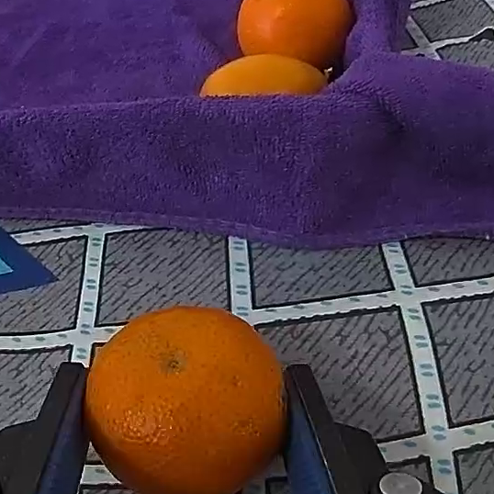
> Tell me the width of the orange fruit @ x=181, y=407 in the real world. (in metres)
about 0.04 m
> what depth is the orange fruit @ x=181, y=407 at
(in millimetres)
about 97 mm
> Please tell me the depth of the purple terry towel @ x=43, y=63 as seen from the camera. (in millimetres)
about 248 mm
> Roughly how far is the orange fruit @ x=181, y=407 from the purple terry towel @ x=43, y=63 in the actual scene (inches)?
about 8 in
